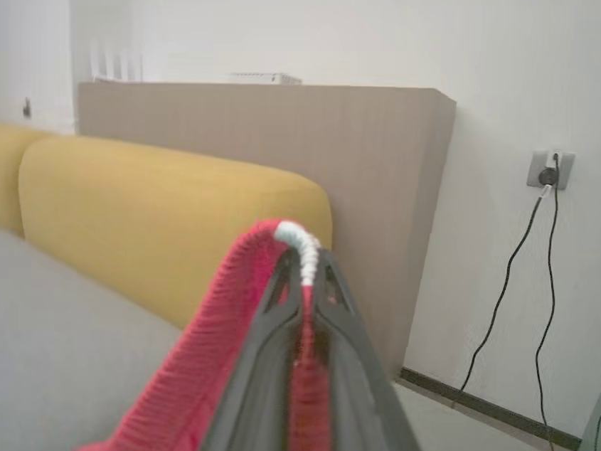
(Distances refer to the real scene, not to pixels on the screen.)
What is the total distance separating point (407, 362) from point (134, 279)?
2.950 ft

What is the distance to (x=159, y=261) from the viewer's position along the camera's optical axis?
809 mm

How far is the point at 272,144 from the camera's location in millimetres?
974

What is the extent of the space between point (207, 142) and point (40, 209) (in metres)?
0.61

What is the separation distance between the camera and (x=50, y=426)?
45.6 centimetres

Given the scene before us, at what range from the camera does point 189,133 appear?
1.15 meters

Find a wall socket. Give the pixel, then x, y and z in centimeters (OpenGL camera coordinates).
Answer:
(549,170), at (62.6, 13.9, -85.5)

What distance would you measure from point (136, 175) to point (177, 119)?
15.33 inches

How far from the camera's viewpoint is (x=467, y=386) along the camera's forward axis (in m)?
1.07

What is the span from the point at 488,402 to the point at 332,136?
0.94 m

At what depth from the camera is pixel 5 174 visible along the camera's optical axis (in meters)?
1.26

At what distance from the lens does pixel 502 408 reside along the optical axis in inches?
40.22

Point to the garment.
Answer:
(190, 388)

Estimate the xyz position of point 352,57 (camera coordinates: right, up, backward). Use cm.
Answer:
(16.3, 52.8, -109.6)

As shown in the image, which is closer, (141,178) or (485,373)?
(141,178)

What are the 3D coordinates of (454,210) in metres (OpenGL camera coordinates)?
(0.452, 0.043, -1.012)

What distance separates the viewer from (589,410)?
0.90m

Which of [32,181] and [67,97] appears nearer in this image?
[32,181]
